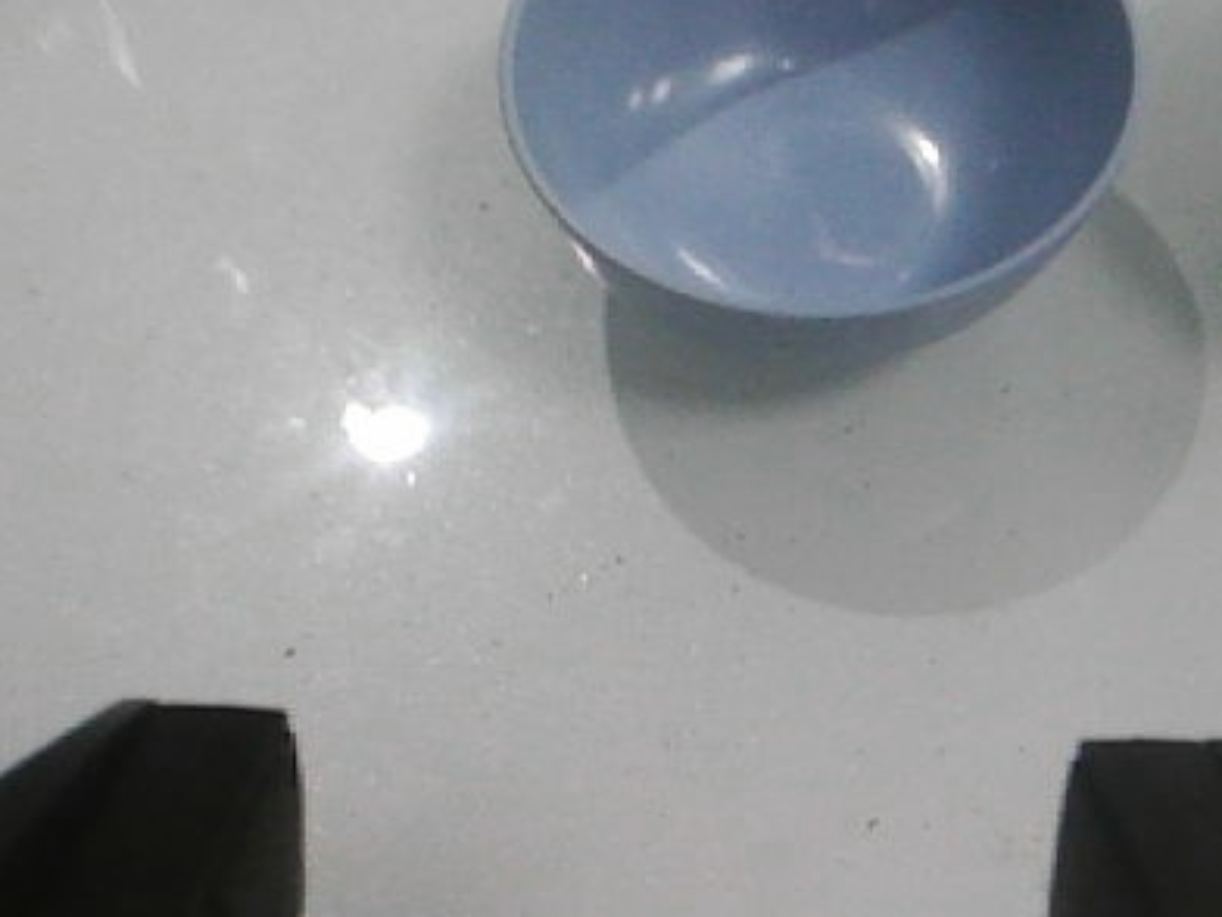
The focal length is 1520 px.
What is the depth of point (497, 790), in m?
0.308
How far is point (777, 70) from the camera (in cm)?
38.1
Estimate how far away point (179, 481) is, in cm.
34.4
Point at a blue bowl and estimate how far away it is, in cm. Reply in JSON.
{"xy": [815, 73], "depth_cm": 38.0}
